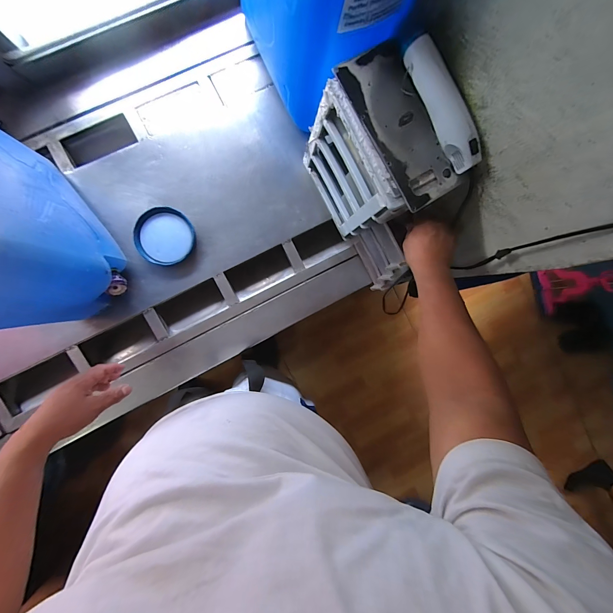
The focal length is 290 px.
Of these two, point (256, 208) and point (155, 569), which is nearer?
point (155, 569)

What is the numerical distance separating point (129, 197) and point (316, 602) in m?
0.740

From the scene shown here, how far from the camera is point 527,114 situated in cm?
36.1

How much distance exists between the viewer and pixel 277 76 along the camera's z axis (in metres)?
0.609

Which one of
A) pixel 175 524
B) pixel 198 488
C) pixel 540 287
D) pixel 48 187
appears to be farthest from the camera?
pixel 540 287

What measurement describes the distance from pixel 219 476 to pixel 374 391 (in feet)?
3.850

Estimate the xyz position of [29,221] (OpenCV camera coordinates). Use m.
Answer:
(-0.364, -0.112, 0.382)

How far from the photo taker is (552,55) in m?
0.312

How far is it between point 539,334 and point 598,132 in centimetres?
158.5

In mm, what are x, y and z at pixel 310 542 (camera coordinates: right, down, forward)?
(2, 157, 194)

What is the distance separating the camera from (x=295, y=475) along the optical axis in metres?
0.268

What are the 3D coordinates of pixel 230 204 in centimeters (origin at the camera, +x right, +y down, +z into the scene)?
(-17.5, -23.6, 67.1)

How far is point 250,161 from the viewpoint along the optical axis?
67.7 cm

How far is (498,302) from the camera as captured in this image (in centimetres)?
159.0

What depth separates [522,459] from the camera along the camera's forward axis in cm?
25.2

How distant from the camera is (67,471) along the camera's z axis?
0.970 metres

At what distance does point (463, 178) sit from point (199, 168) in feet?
1.799

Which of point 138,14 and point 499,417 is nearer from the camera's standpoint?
point 499,417

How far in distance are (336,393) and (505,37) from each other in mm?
1285

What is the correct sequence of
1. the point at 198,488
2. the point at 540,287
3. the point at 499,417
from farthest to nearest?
1. the point at 540,287
2. the point at 499,417
3. the point at 198,488

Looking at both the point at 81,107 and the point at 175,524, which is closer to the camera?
the point at 175,524

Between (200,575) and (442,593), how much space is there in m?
0.154

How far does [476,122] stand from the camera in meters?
0.425
